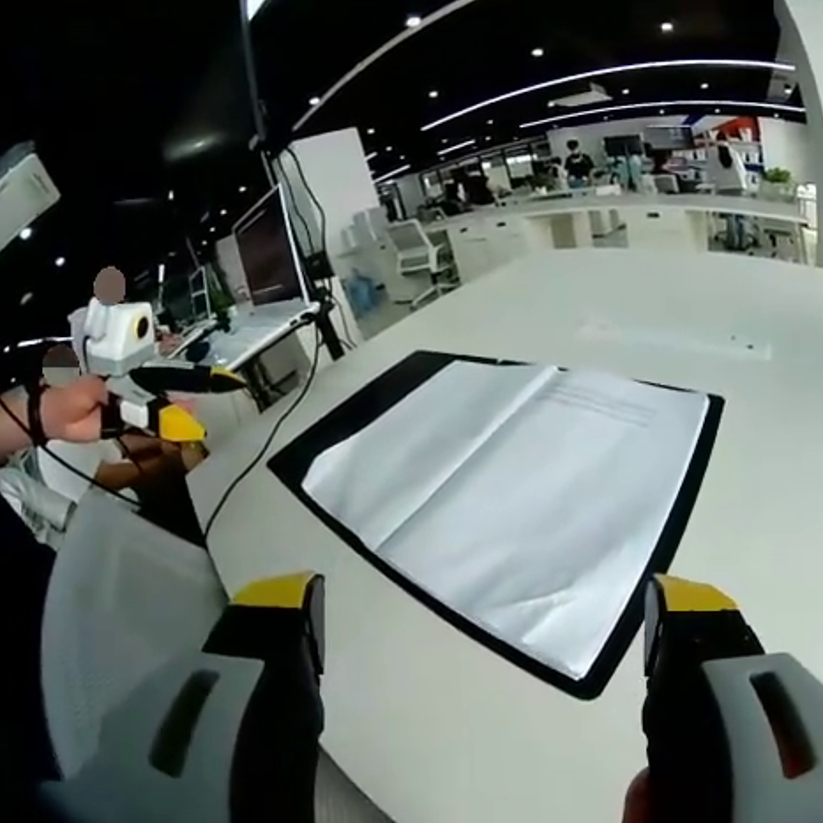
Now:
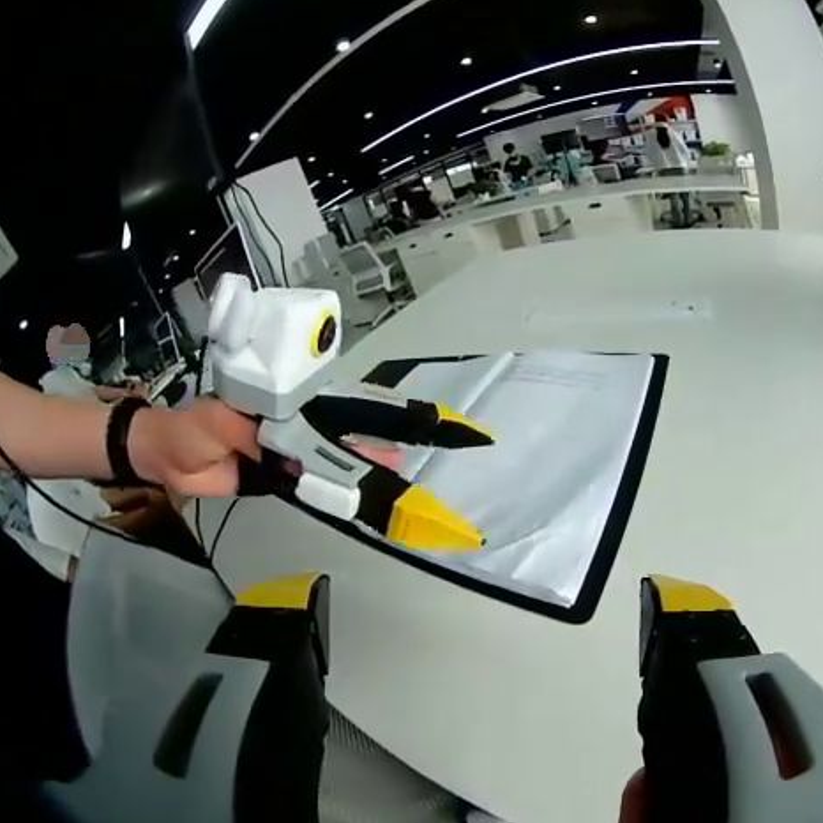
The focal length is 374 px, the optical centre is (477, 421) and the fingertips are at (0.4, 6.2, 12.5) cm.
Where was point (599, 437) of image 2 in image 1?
[640, 484]
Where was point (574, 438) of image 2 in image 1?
[612, 482]
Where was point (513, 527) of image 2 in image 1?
[531, 580]
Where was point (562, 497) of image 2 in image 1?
[591, 553]
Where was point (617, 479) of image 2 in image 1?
[653, 539]
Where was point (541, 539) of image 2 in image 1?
[561, 602]
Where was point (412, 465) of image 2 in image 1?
[429, 483]
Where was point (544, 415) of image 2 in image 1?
[582, 449]
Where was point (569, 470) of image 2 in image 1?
[602, 521]
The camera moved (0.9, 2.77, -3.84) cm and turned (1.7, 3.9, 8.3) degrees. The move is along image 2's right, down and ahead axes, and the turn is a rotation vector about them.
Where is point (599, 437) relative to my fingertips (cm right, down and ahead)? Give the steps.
Match in image 1: (640, 484)
Lens distortion: too large to triangulate
Depth by eye ≈ 31.6 cm
Right of the camera ≈ 10.8 cm
Down from the camera ≈ 1.4 cm
Offset = (right, down, depth) - fingertips = (10.8, 1.4, 31.6) - (0.4, 6.2, 12.5) = (10.4, -4.8, 19.1) cm
Between the fingers? no
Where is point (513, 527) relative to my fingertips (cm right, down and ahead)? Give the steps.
Match in image 1: (531, 580)
Lens distortion: too large to triangulate
Depth by eye ≈ 26.4 cm
Right of the camera ≈ 2.6 cm
Down from the camera ≈ 7.7 cm
Offset = (right, down, depth) - fingertips = (2.6, 7.7, 26.4) - (0.4, 6.2, 12.5) = (2.2, 1.5, 13.9) cm
Between the fingers? no
